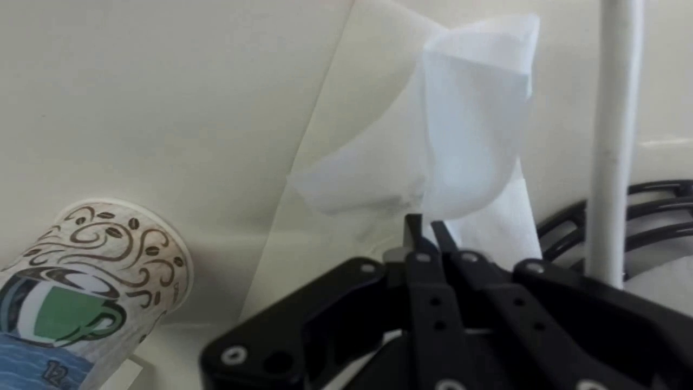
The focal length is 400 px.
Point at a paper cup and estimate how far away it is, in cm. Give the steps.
Position in the image: (95, 283)
Edge pixels: (28, 248), (132, 351)
Size in pixels = sqrt((132 - 28)^2 + (351 - 248)^2) = 146 px
Real size ≈ 7.2 cm
Depth = focal length * real size / size in pixels = 400 * 7.2 / 146 = 19.7 cm
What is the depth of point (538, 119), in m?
0.20
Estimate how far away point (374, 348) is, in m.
0.12
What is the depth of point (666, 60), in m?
0.18
